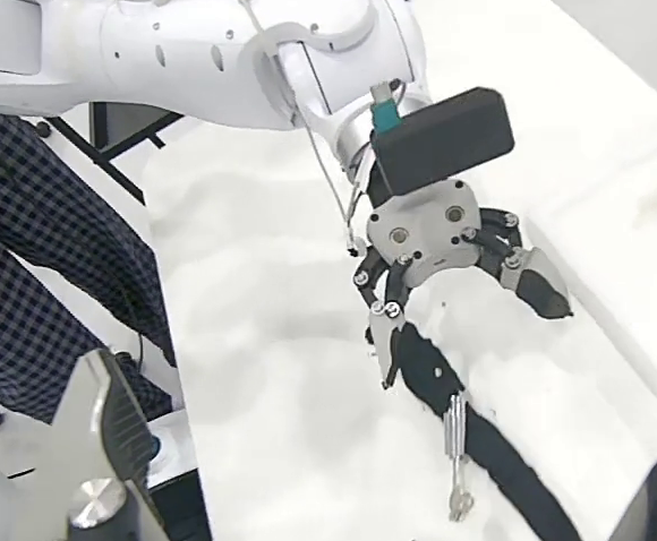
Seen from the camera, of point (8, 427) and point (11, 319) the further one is point (8, 427).
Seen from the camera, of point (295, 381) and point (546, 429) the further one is point (295, 381).
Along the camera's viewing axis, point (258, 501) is 502 millimeters out.
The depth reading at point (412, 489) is 447 millimeters.
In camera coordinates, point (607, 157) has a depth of 483 millimeters.
